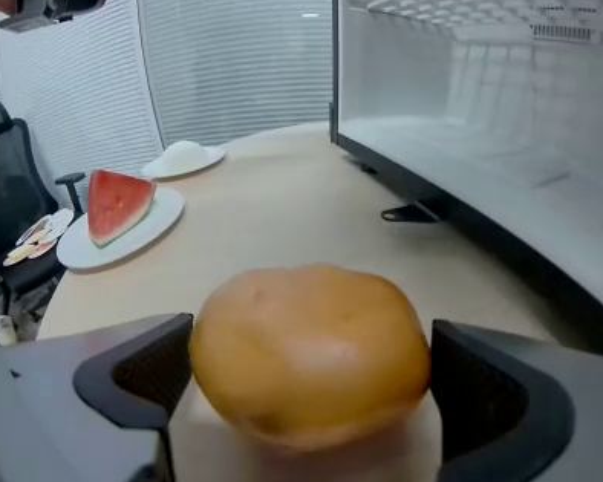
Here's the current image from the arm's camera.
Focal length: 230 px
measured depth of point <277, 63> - 0.698 meters
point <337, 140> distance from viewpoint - 0.329 meters
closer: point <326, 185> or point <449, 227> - point <449, 227>
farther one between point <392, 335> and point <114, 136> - point <114, 136>
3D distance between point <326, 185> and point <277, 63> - 0.711 meters
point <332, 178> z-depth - 0.310 meters
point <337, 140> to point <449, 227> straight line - 0.211 meters
